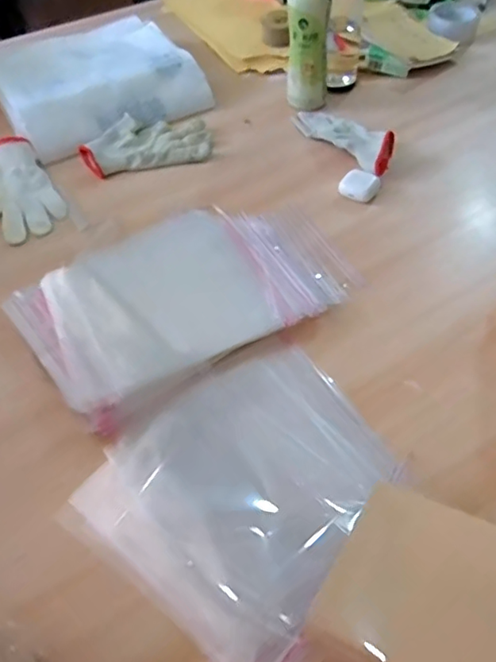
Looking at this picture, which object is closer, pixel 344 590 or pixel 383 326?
pixel 344 590

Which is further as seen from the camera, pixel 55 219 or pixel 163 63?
pixel 163 63

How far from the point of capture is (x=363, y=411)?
1.776 feet

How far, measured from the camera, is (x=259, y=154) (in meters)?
0.821

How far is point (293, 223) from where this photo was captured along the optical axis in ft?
2.350

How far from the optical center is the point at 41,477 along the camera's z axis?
0.574 metres

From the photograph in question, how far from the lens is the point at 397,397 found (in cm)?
54.7

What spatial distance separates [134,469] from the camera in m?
0.513

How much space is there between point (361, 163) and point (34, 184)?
0.457 m

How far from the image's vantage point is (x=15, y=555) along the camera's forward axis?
0.516m

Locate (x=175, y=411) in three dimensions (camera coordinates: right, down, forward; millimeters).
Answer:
(-71, 79, 544)

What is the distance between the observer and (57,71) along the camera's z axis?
87.7cm

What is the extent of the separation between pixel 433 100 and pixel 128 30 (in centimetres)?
54.8

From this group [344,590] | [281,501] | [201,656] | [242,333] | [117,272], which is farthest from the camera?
[117,272]

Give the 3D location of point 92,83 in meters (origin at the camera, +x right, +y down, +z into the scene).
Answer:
(-0.244, -0.388, 0.859)

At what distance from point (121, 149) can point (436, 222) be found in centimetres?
46.0

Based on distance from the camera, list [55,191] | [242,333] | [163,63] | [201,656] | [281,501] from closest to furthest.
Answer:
1. [201,656]
2. [281,501]
3. [242,333]
4. [55,191]
5. [163,63]

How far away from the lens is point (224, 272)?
25.70 inches

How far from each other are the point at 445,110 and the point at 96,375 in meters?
0.739

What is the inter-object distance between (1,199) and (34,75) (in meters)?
0.251

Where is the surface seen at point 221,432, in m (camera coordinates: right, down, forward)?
(-0.026, 0.097, 0.532)

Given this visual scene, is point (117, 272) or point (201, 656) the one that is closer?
point (201, 656)

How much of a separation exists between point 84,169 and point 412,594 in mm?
687
